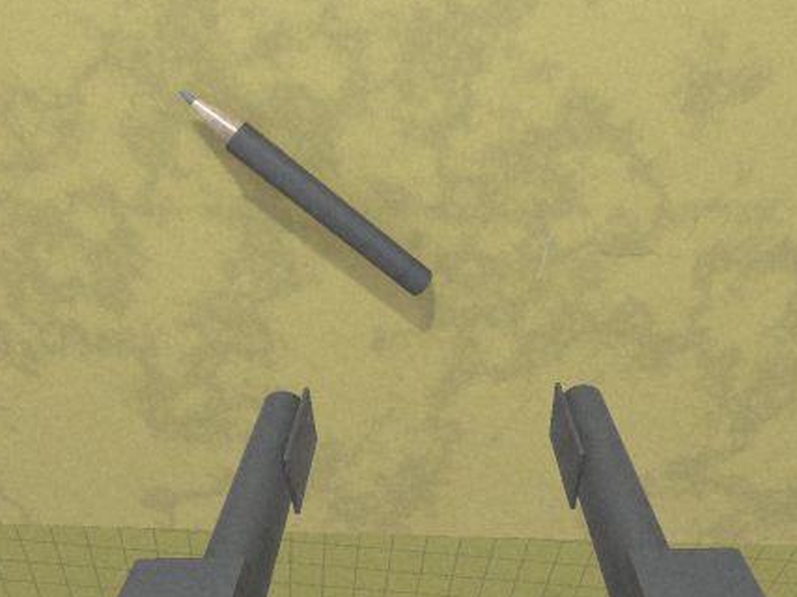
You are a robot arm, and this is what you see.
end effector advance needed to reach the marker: 78mm
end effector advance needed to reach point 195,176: 92mm
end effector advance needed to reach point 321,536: 88mm
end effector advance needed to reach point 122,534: 89mm
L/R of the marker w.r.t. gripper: Left
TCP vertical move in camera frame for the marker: Up
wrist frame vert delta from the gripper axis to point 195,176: Up 51mm
